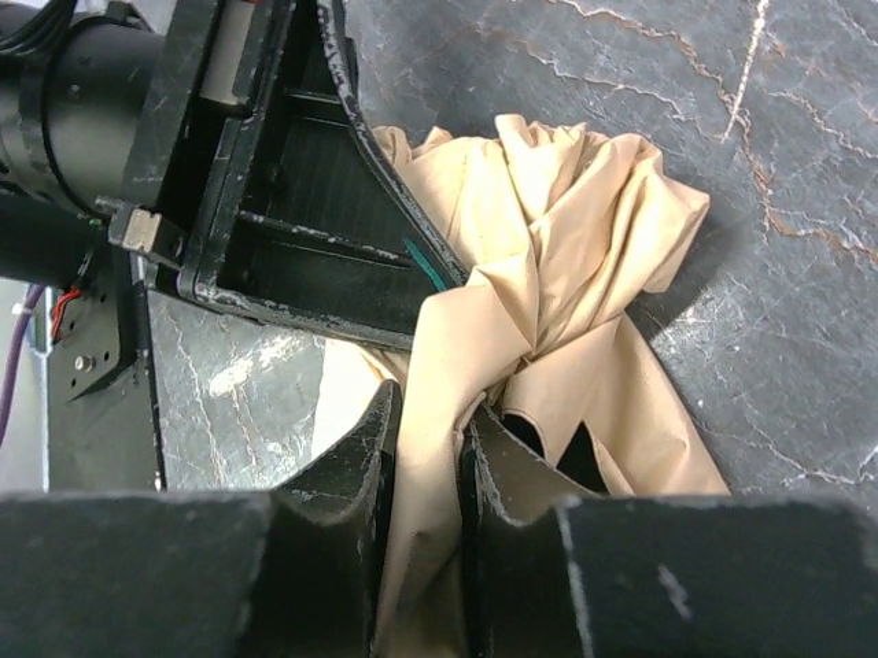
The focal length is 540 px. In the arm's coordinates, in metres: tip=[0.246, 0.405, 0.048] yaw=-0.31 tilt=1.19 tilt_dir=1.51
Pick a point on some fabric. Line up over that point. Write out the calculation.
Fabric: pixel (565, 220)
Spot straight below the gripper: (489, 404)
Offset right in the picture ≈ 0.043 m
Offset up in the picture ≈ 0.040 m
Picture right, in the arm's axes = (cos(yaw), sin(yaw)) = (cos(-0.31), sin(-0.31)) = (0.952, -0.305)
Picture up, in the arm's axes = (-sin(yaw), cos(yaw)) = (0.305, 0.952)
Move = offset right * picture right + offset up * picture up = 0.043 * (0.952, -0.305) + 0.040 * (0.305, 0.952) = (0.053, 0.025) m
Goal = tip + move = (0.246, 0.405) + (0.053, 0.025) = (0.299, 0.430) m
Length of the move = sqrt(0.053^2 + 0.025^2) = 0.059 m
Already lined up (within 0.02 m)? 0.059 >= 0.02, so no
